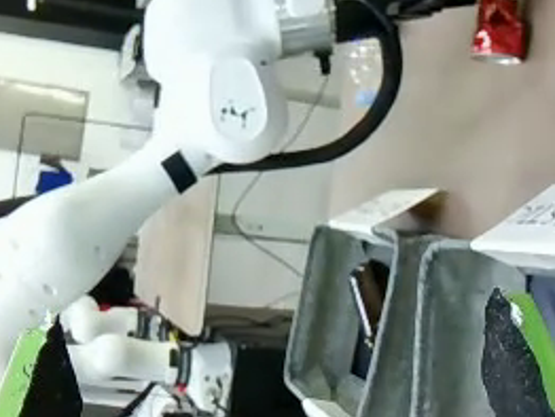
**Question:** From where the camera stands, is the point at (356,312) or the point at (265,373) closer?
**Answer:** The point at (356,312)

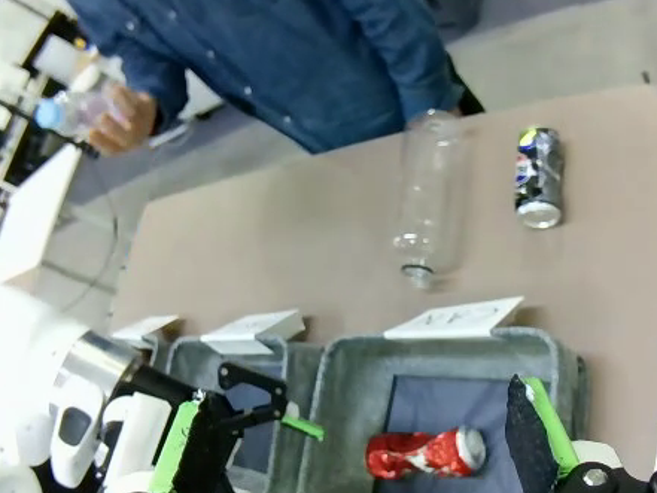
**Question:** From where the camera stands, is the point at (522,346) or the point at (359,96) closer?
**Answer:** The point at (522,346)

